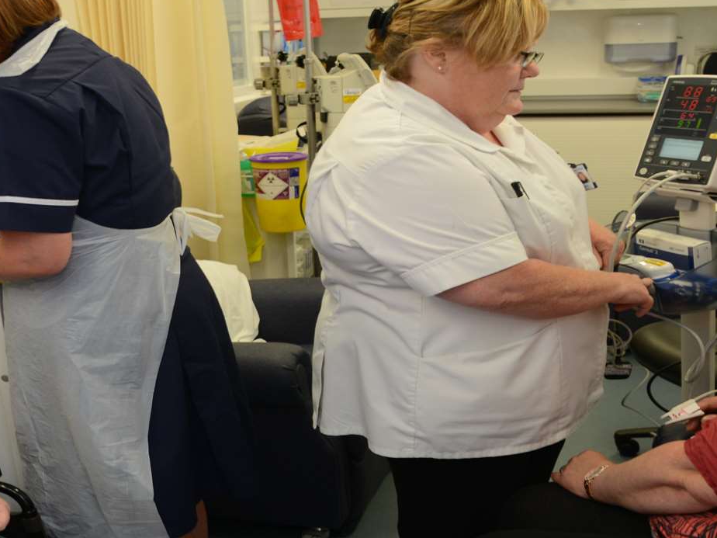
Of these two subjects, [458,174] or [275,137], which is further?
[275,137]

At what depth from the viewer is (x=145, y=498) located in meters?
1.66

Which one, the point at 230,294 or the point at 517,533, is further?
the point at 230,294

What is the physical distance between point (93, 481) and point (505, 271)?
857 millimetres

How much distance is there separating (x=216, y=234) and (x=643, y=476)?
3.49 ft

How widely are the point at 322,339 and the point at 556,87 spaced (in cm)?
465

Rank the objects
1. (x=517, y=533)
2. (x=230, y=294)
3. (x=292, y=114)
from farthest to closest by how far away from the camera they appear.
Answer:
(x=292, y=114) → (x=230, y=294) → (x=517, y=533)

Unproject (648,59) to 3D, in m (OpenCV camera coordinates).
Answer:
(1.77, -1.28, 5.81)

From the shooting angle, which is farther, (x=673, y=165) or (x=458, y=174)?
(x=673, y=165)

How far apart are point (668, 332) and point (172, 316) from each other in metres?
1.74

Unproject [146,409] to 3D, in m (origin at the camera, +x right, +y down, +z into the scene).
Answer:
(-0.40, 0.26, 1.65)

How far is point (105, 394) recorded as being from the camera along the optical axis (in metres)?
1.61

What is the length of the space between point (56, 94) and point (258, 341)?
1.04 metres

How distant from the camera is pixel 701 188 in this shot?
6.65 feet

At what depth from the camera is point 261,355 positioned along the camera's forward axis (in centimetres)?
206

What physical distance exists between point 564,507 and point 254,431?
0.82 metres

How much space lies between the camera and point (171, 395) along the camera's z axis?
5.49ft

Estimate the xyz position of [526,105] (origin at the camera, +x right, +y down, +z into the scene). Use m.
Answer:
(1.03, -1.01, 5.76)

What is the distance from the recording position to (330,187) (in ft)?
5.05

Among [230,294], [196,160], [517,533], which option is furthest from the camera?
[196,160]

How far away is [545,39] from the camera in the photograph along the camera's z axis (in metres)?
5.91

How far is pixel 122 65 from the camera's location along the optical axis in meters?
1.61

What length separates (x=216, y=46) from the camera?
3.09 m
